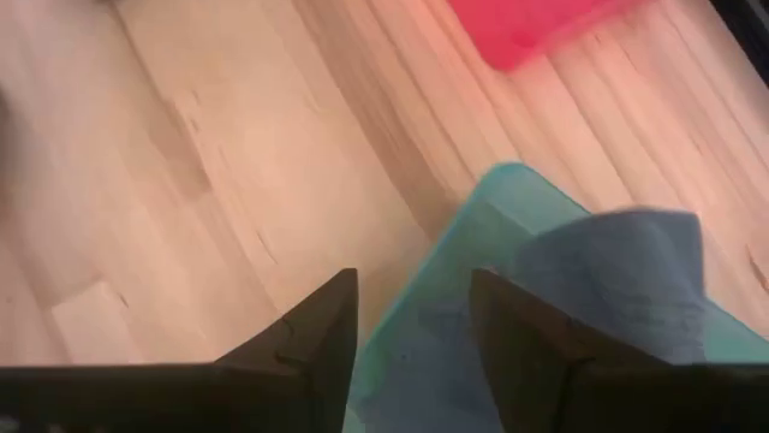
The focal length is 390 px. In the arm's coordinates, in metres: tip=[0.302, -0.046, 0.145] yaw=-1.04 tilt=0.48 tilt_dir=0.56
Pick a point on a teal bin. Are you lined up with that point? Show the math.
Teal bin: at (442, 279)
Where the gripper would land: (400, 272)
Error right in the picture: about 0.020 m
Error up in the picture: about -0.003 m
Picture right, in the arm's axes = (cos(yaw), sin(yaw)) = (cos(-1.04), sin(-1.04)) = (0.506, -0.862)
Picture up, in the arm's axes = (-sin(yaw), cos(yaw)) = (0.862, 0.506)
Move = error right * picture right + error up * picture up = 0.020 * (0.506, -0.862) + (-0.003) * (0.862, 0.506) = (0.008, -0.019) m
Target = tip + move = (0.302, -0.046) + (0.008, -0.019) = (0.310, -0.065) m
Distance to move = sqrt(0.008^2 + (-0.019)^2) = 0.021 m
Lined up (within 0.02 m)? 0.021 >= 0.02, so no
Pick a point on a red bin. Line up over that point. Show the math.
Red bin: at (542, 24)
Where the gripper would land: (400, 272)
Error right in the picture: about 0.105 m
Error up in the picture: about 0.182 m
Picture right, in the arm's axes = (cos(yaw), sin(yaw)) = (cos(-1.04), sin(-1.04)) = (0.506, -0.862)
Picture up, in the arm's axes = (-sin(yaw), cos(yaw)) = (0.862, 0.506)
Move = error right * picture right + error up * picture up = 0.105 * (0.506, -0.862) + 0.182 * (0.862, 0.506) = (0.210, 0.002) m
Target = tip + move = (0.302, -0.046) + (0.210, 0.002) = (0.512, -0.044) m
Distance to move = sqrt(0.210^2 + 0.002^2) = 0.210 m
Lined up before the move (within 0.02 m)? 0.210 >= 0.02, so no
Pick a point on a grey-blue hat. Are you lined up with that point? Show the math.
Grey-blue hat: at (619, 271)
Where the gripper would land: (400, 272)
Error right in the picture: about 0.090 m
Error up in the picture: about 0.004 m
Picture right, in the arm's axes = (cos(yaw), sin(yaw)) = (cos(-1.04), sin(-1.04)) = (0.506, -0.862)
Picture up, in the arm's axes = (-sin(yaw), cos(yaw)) = (0.862, 0.506)
Move = error right * picture right + error up * picture up = 0.090 * (0.506, -0.862) + 0.004 * (0.862, 0.506) = (0.049, -0.076) m
Target = tip + move = (0.302, -0.046) + (0.049, -0.076) = (0.351, -0.122) m
Distance to move = sqrt(0.049^2 + (-0.076)^2) = 0.090 m
Lined up (within 0.02 m)? 0.090 >= 0.02, so no
